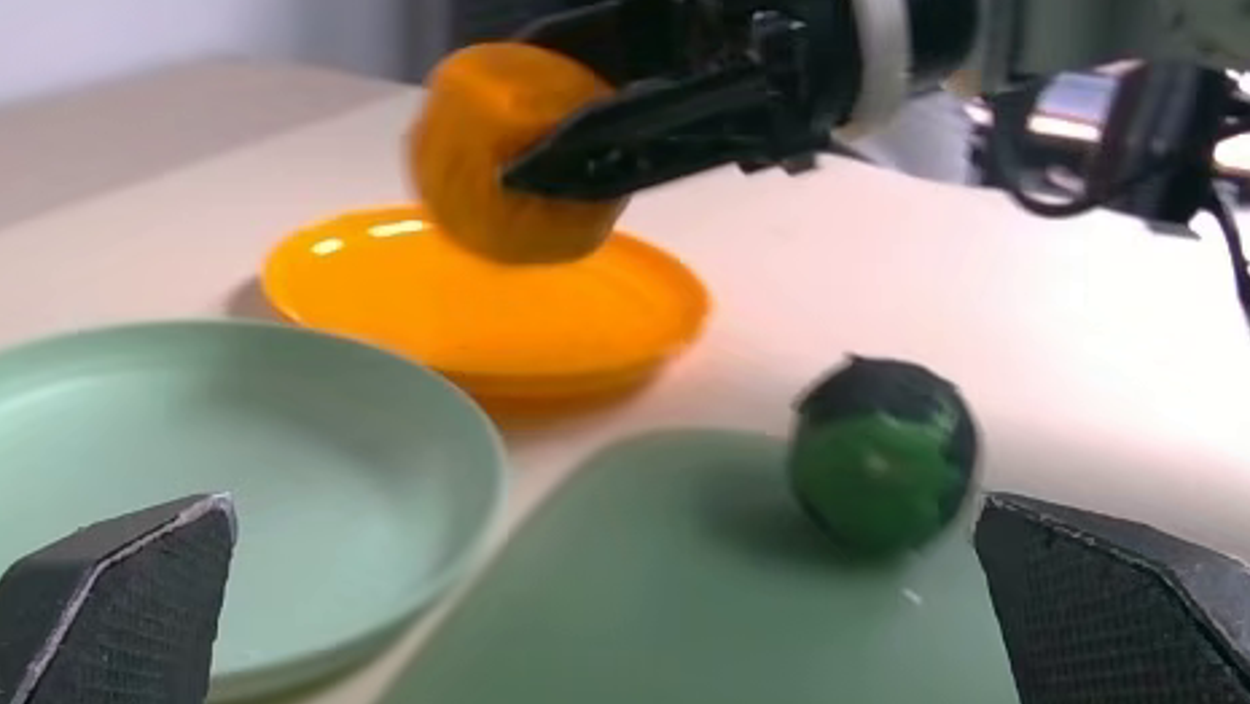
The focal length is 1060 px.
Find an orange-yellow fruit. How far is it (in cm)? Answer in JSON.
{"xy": [498, 98], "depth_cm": 30.9}
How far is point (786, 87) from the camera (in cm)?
28.5
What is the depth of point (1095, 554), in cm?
8.0
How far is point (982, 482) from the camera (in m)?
0.383
